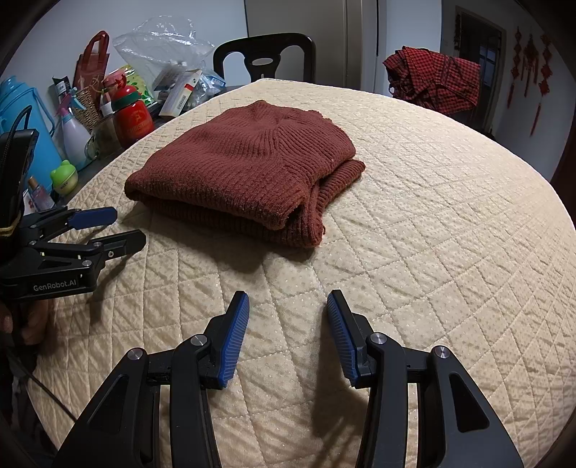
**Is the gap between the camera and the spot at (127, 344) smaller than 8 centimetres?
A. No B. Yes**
A. No

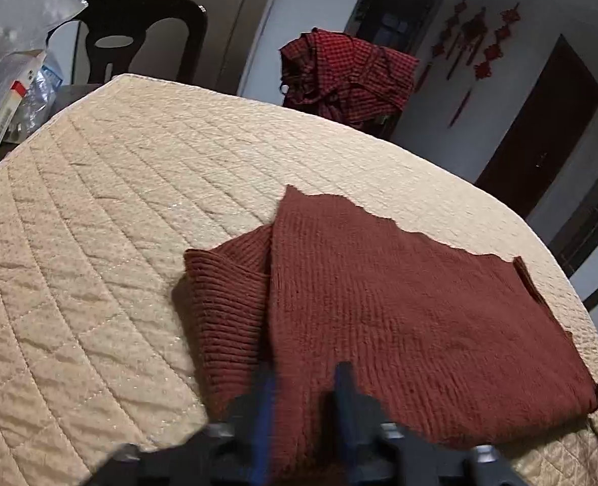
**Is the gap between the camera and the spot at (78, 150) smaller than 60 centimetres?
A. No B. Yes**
B. Yes

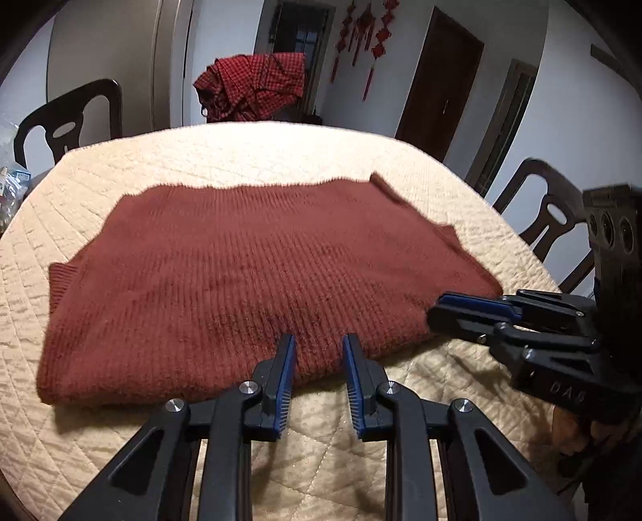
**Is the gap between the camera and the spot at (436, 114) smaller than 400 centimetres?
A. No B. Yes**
B. Yes

